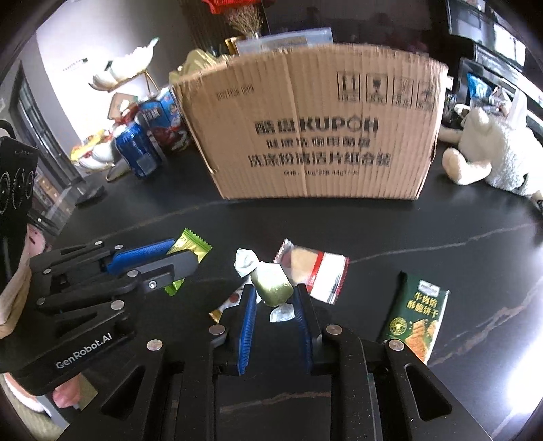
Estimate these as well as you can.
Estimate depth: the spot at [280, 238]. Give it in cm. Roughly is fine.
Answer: 21 centimeters
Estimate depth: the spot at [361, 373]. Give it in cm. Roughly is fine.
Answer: 5 centimeters
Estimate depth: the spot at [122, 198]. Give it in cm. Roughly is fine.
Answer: 34 centimeters
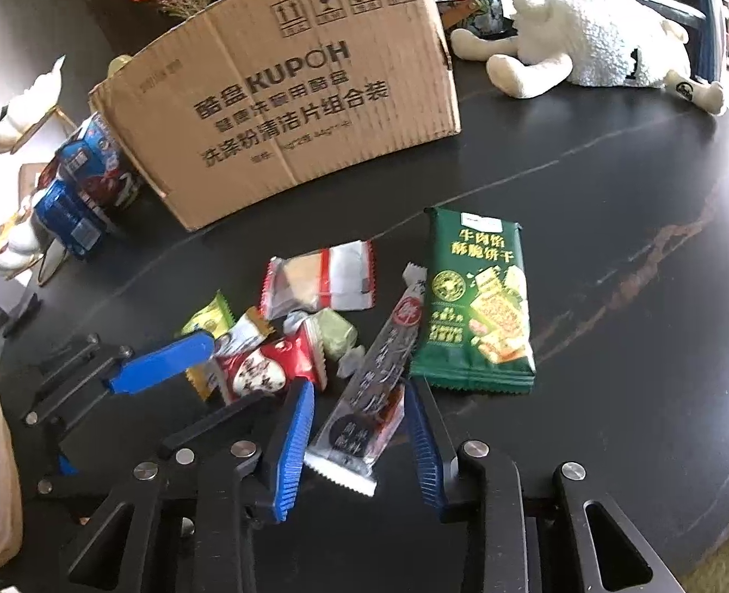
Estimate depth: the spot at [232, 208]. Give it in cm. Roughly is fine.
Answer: 24 centimeters
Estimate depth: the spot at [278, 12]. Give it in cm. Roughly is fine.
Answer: 13 centimeters
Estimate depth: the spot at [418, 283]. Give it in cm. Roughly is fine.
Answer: 15 centimeters
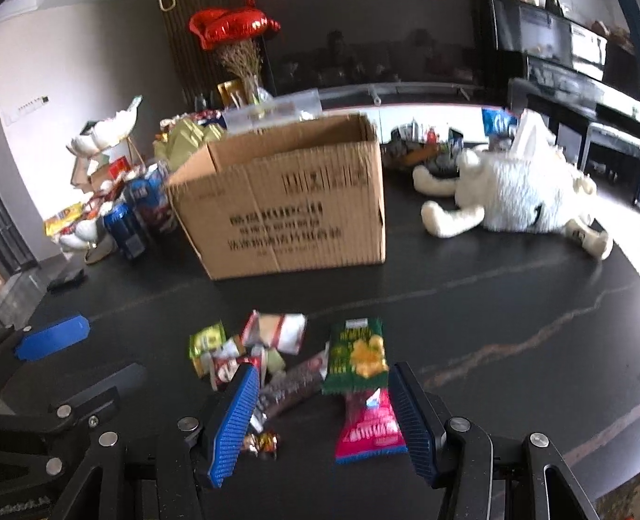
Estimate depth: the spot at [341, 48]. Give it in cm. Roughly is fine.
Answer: 130 centimeters
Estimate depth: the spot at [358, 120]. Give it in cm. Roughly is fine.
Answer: 37 centimeters
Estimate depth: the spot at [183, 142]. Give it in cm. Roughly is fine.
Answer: 53 centimeters
